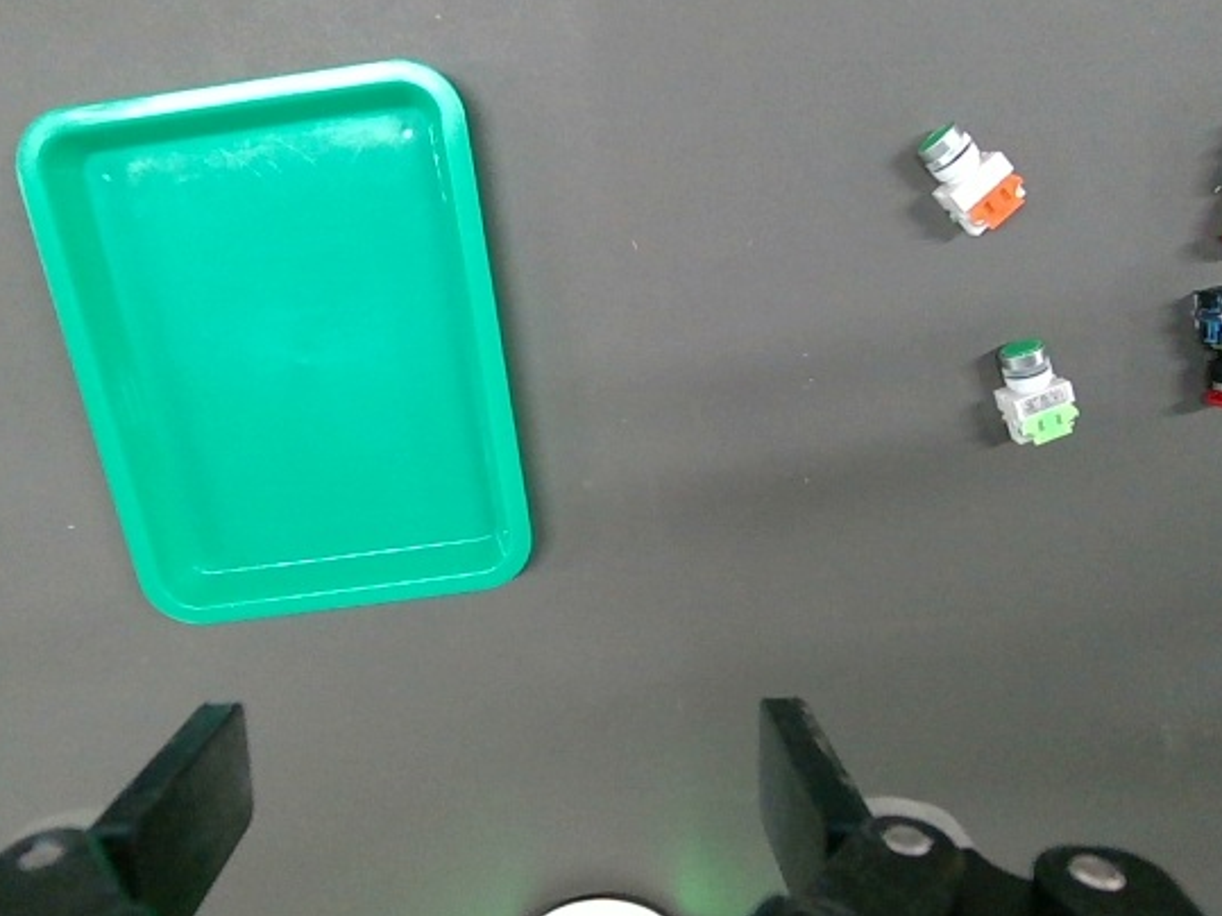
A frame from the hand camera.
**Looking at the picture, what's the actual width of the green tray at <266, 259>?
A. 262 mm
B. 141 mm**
A.

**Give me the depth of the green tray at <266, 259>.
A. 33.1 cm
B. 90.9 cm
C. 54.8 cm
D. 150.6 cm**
C.

